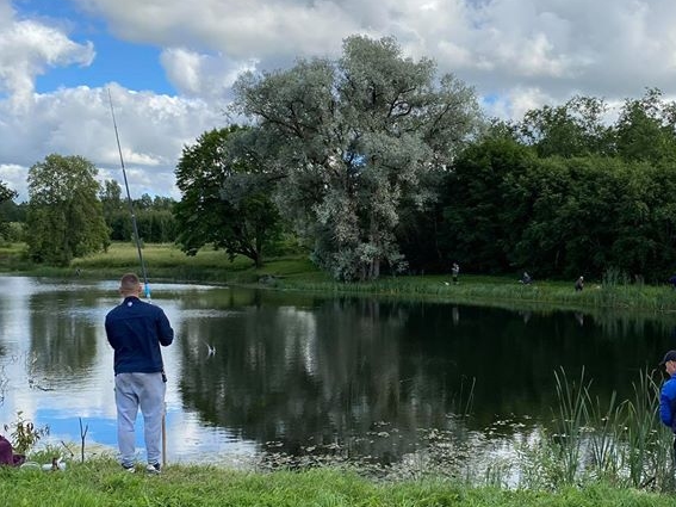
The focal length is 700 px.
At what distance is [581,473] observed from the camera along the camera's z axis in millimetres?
8760

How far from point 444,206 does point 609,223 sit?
13.7 meters

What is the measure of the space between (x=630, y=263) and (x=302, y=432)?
32.2 m

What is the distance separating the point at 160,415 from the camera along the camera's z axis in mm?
7785

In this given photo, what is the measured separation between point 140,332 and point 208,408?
20.4 ft

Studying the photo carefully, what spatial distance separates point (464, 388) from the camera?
15398 mm

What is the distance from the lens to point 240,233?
59.9 metres

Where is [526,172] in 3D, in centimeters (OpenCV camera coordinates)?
(1310, -564, 4754)

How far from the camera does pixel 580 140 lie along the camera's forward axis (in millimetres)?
58493

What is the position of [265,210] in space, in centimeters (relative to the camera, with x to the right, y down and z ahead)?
(-599, -359, 5931)

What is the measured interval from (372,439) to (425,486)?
201 inches

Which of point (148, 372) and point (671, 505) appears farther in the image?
point (148, 372)

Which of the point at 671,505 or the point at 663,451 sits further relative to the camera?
the point at 663,451

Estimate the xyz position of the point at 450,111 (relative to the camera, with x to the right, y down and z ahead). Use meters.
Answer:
(7.20, -9.06, 44.22)

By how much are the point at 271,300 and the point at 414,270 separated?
54.2 feet

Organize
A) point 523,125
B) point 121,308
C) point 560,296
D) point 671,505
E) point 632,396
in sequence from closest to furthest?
point 671,505, point 121,308, point 632,396, point 560,296, point 523,125

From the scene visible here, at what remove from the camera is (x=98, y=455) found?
957 cm

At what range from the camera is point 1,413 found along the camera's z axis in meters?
13.0

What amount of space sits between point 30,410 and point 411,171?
104 ft

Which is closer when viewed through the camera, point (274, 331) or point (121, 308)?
point (121, 308)

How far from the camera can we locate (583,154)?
5289cm

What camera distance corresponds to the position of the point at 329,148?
138 ft

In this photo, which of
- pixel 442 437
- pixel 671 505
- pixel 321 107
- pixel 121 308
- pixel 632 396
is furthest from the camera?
pixel 321 107
